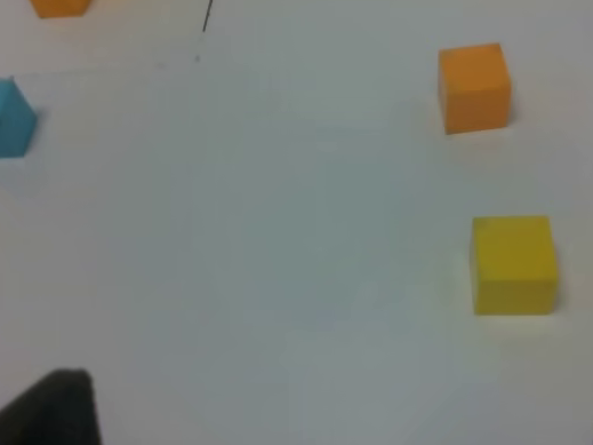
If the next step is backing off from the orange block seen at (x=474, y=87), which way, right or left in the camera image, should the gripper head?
left
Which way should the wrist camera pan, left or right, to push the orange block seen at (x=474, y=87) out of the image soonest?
left
